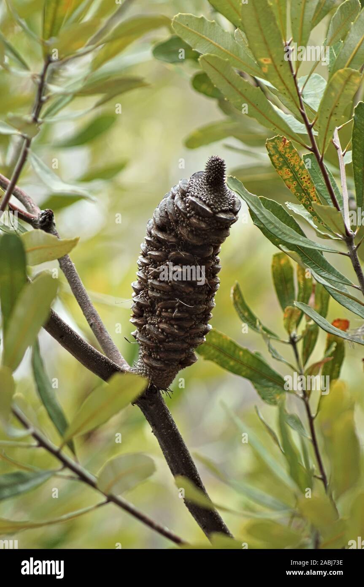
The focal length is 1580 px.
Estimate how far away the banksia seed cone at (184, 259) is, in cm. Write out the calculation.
Edge pixels: (213, 156), (155, 389)
Actual size ≈ 12.3 cm
Apparent size = √((213 - 155)² + (389 - 156)²) = 240 px
Depth = focal length · actual size / apparent size = 1580 · 12.3 / 240 = 81.0 cm
